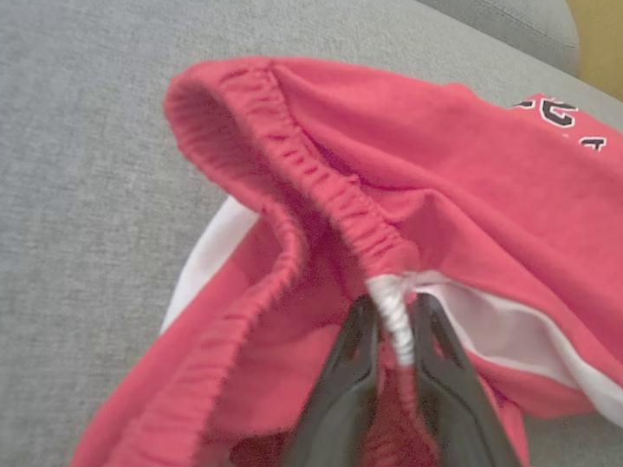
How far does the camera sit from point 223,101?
3.89 inches

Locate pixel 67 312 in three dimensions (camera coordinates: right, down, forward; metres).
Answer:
(-0.057, 0.019, 0.110)

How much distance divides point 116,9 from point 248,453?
162 mm

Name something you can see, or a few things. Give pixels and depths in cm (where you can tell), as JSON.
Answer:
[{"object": "garment", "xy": [535, 224]}, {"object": "elastic waistband", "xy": [395, 320], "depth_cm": 8.8}]

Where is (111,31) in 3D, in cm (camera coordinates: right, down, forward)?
(-6.8, -7.0, 16.6)

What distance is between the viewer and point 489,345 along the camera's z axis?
0.338 feet

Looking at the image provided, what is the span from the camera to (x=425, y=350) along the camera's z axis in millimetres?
78

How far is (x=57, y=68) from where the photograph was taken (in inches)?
5.87

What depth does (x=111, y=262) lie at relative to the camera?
0.392ft

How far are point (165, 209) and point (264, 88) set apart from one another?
0.166 ft

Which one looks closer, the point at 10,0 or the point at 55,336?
the point at 55,336

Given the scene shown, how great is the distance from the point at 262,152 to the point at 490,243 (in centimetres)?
5.8

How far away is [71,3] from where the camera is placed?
6.63 inches

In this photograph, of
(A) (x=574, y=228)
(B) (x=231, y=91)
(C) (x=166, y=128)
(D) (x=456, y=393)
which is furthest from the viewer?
(C) (x=166, y=128)

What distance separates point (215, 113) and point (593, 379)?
113 millimetres

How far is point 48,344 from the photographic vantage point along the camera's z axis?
10.6 cm

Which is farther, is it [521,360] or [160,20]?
[160,20]

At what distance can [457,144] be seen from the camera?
115mm
